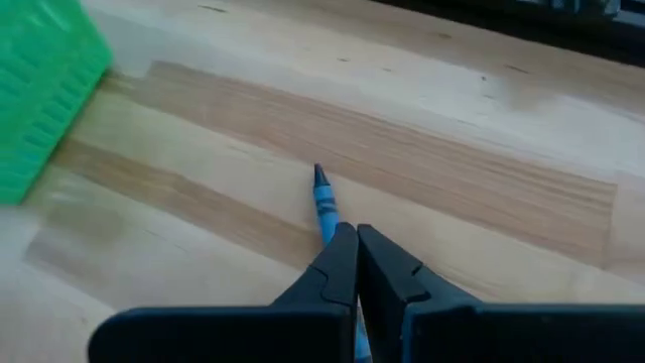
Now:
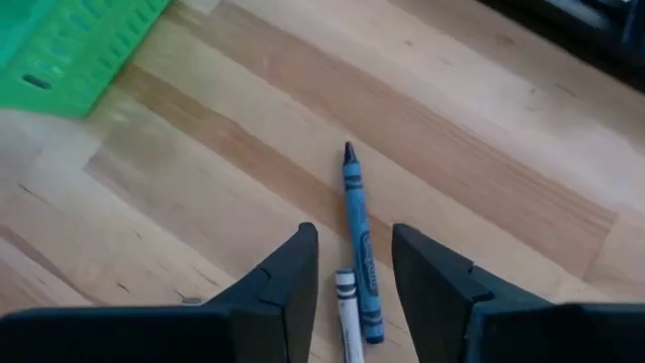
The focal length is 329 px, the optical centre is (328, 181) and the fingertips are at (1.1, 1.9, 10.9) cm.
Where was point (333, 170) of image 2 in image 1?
[298, 207]
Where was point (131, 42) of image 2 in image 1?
[64, 117]
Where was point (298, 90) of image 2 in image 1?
[244, 130]
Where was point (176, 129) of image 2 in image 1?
[123, 196]
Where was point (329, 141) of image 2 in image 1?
[287, 177]
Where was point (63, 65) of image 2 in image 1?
out of view
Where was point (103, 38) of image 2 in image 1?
[27, 116]
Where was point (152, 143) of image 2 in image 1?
[98, 216]
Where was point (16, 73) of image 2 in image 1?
out of view
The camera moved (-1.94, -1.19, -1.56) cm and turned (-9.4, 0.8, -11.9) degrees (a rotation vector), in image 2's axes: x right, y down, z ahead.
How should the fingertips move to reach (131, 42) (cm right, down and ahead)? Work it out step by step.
In image 1: (64, 117)
Lens distortion: small
Corrected for the turn = (64, 117) rotated by (9.4, -0.8, 11.9) degrees = (66, -1)
Disparity in x = 66 - 131 = -65 px
Pixels from centre = 66 - 328 = -262 px
Depth = (focal length · move right - pixels from centre · move ahead) / disparity = (329 · (-1.94) - (-262) · (-1.56)) / (-65) = (-638.26 - 408.72) / (-65) = -1046.98 / (-65) = 16.1 cm
Right of the camera ≈ -9.8 cm
Down from the camera ≈ -6.9 cm
Offset = (right, down, depth) - fingertips = (-9.8, -6.9, 16.1) - (1.1, 1.9, 10.9) = (-10.9, -8.8, 5.2) cm
Between the fingers? no
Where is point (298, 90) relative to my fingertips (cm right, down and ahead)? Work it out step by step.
In image 1: (244, 130)
Lens distortion: small
Corrected for the turn = (244, 130) rotated by (9.4, -0.8, 11.9) degrees = (254, 55)
Disparity in x = 254 - 298 = -44 px
Pixels from centre = 254 - 328 = -74 px
Depth = (focal length · move right - pixels from centre · move ahead) / disparity = (329 · (-1.94) - (-74) · (-1.56)) / (-44) = (-638.26 - 115.44) / (-44) = -753.7 / (-44) = 17.1 cm
Right of the camera = (x - centre x) · depth / focal length = (298 - 328) · 17.1 / 329 = -1.6 cm
Down from the camera = (y - centre y) · depth / focal length = (90 - 181) · 17.1 / 329 = -4.7 cm
Offset = (right, down, depth) - fingertips = (-1.6, -4.7, 17.1) - (1.1, 1.9, 10.9) = (-2.7, -6.6, 6.2) cm
Between the fingers? no
